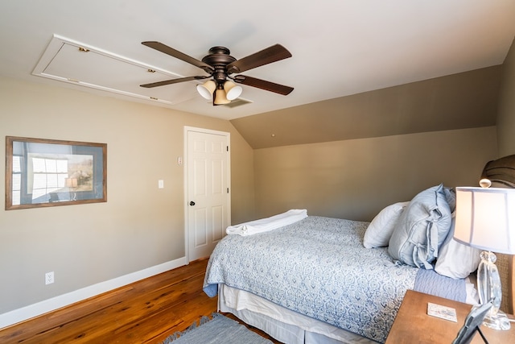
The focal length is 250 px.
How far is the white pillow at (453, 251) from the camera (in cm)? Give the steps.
Edge pixels: (454, 214), (434, 268)
Real size: about 35.2 cm
Size in pixels = sqrt((454 - 434)^2 + (268 - 214)^2) = 58 px
Distance from the camera = focal length * real size / size in pixels = 250 * 35.2 / 58 = 151.7 cm
